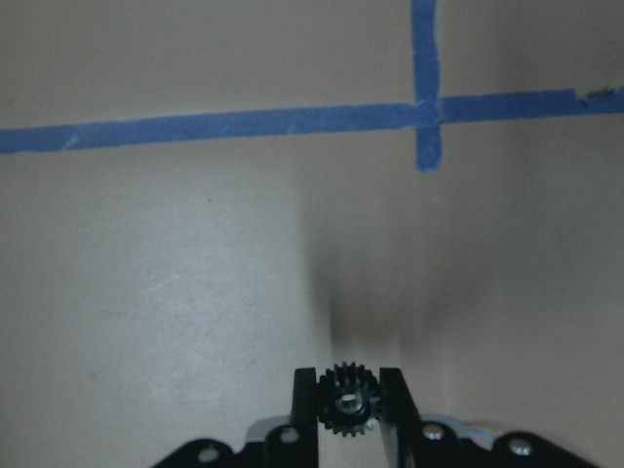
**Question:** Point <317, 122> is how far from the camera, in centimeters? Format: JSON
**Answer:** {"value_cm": 17.2}

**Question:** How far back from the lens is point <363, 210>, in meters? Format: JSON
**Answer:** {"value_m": 0.175}

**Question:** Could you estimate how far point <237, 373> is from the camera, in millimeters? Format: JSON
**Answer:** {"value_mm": 185}

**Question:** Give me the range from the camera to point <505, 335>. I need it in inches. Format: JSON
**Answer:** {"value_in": 7.0}

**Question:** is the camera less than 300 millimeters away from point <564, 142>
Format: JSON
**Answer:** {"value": true}

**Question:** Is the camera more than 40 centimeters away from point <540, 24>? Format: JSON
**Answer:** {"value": false}

